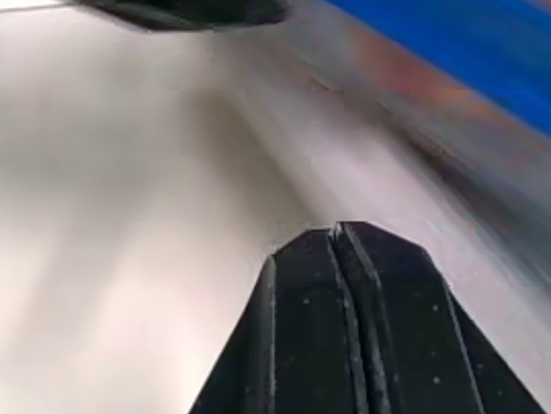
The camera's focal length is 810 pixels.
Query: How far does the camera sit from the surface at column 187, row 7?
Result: 6.2 in
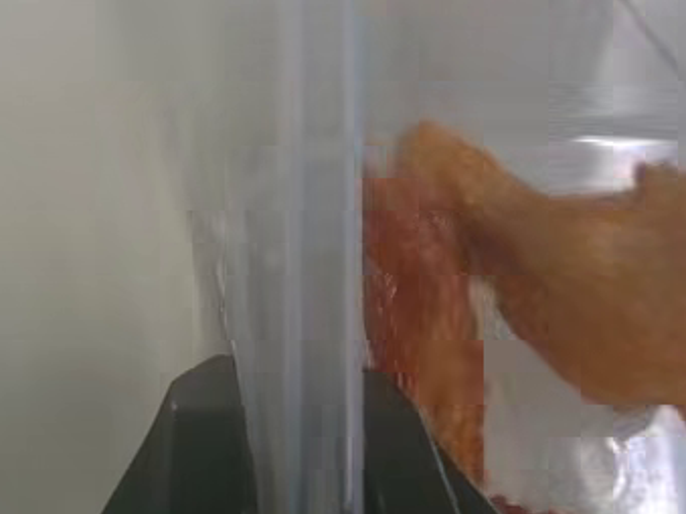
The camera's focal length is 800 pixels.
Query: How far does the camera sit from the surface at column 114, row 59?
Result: 5.1 in
